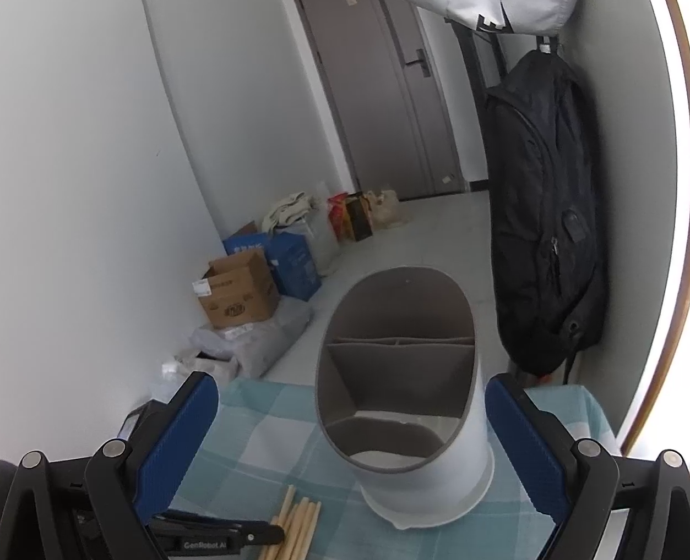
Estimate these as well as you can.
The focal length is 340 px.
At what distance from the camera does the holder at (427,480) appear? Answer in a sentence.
The distance between the lens and the holder at (427,480) is 7.0 in.
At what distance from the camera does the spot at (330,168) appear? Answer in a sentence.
The distance between the lens and the spot at (330,168) is 99.2 in.
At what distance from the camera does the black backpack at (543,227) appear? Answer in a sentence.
The distance between the lens and the black backpack at (543,227) is 13.6 in.
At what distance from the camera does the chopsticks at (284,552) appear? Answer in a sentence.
The distance between the lens and the chopsticks at (284,552) is 8.6 in.
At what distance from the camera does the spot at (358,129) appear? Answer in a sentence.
The distance between the lens and the spot at (358,129) is 96.7 in.
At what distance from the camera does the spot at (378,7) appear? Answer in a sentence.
The distance between the lens and the spot at (378,7) is 73.3 in.
